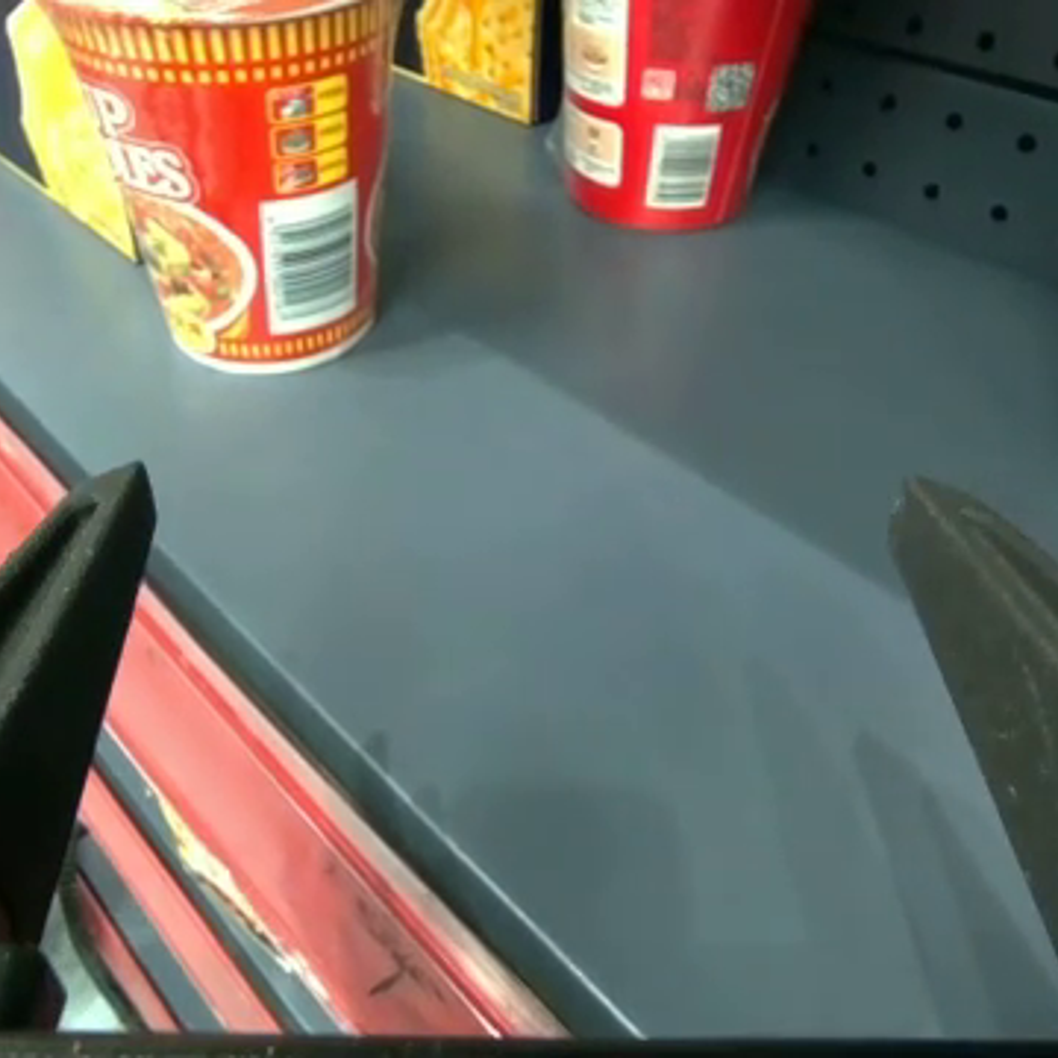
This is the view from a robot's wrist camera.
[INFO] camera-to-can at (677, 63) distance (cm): 29.0
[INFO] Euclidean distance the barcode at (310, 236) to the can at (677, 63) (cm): 13.2
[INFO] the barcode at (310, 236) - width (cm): 2.3
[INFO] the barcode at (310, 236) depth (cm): 24.2
